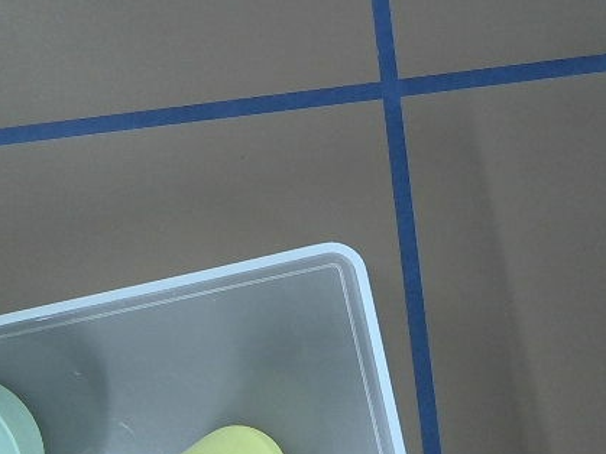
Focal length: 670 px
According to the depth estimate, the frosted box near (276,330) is fifteen inches from the camera.
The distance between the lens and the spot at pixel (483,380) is fifteen inches.
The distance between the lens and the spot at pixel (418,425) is fifteen inches.
